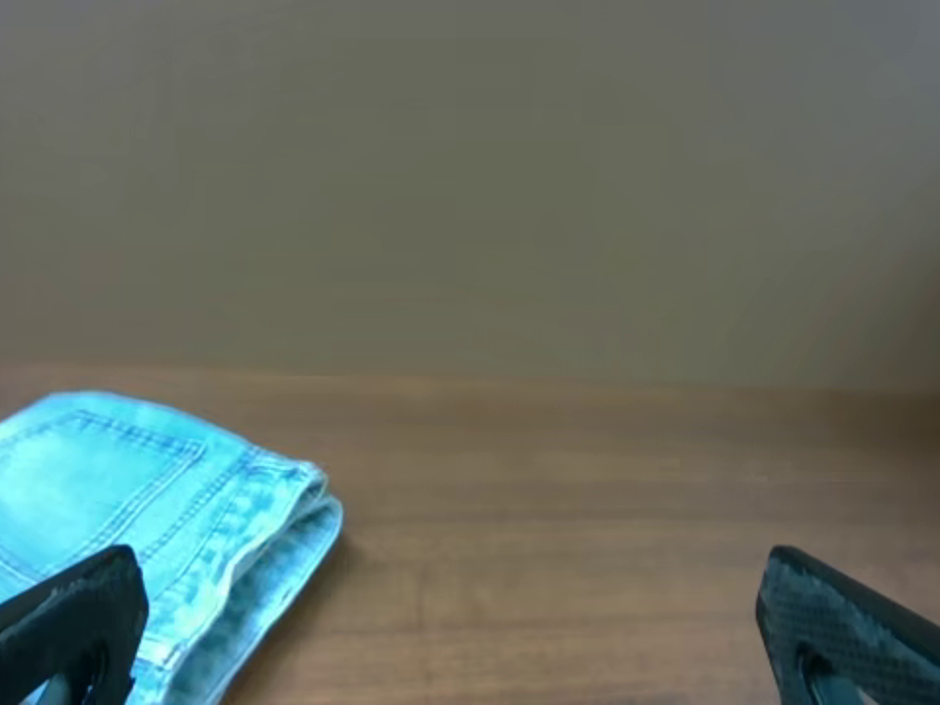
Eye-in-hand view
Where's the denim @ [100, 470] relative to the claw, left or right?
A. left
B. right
A. left
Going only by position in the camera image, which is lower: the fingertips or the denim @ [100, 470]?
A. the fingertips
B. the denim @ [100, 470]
A. the fingertips
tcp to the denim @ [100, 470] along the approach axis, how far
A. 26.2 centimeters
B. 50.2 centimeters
A. 26.2 centimeters
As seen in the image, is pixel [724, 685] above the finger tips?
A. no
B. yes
A. no
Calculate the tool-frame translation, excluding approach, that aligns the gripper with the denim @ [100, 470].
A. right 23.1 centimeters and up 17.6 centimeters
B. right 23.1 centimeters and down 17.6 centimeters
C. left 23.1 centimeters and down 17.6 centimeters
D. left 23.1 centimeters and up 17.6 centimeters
C. left 23.1 centimeters and down 17.6 centimeters
